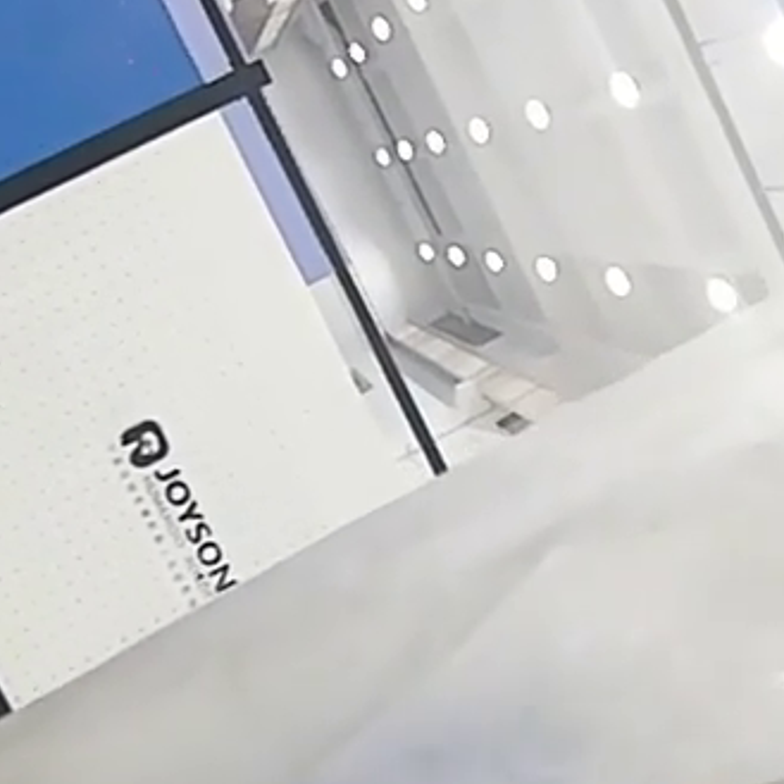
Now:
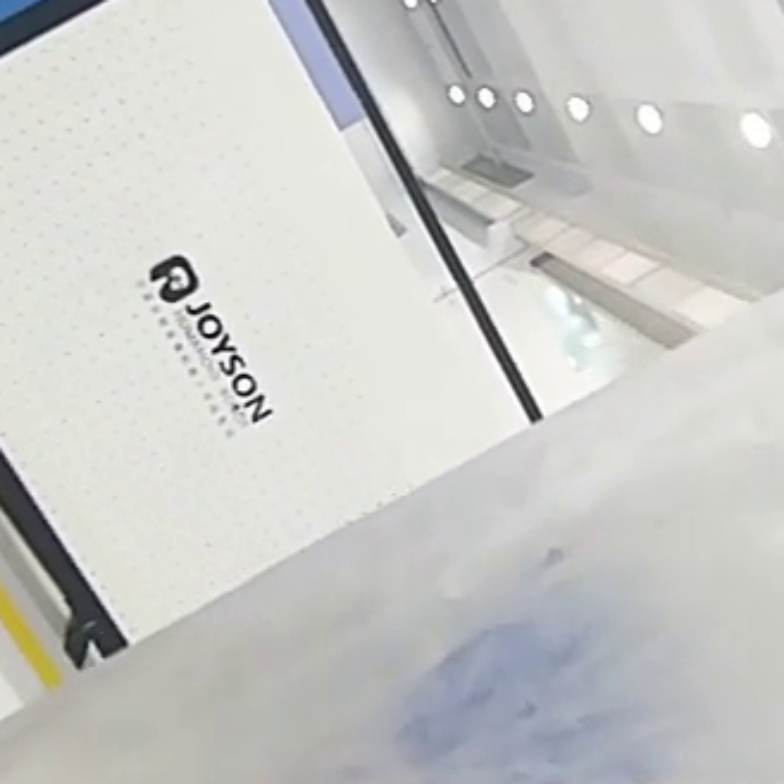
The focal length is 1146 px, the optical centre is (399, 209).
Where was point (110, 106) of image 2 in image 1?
[93, 266]
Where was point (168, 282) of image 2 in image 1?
[138, 446]
